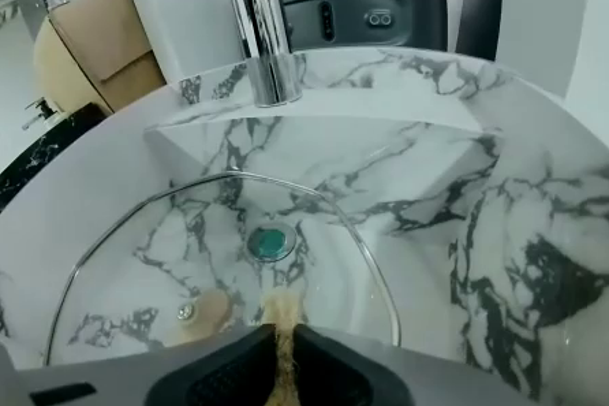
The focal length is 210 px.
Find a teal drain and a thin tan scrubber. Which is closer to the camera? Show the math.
Teal drain: at (271, 242), depth ≈ 23.8 cm
Thin tan scrubber: at (283, 397), depth ≈ 9.5 cm
Comparison: 9.5 < 23.8
Answer: thin tan scrubber
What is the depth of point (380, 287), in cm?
17.7
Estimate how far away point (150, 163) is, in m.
0.271
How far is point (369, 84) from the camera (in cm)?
17.5
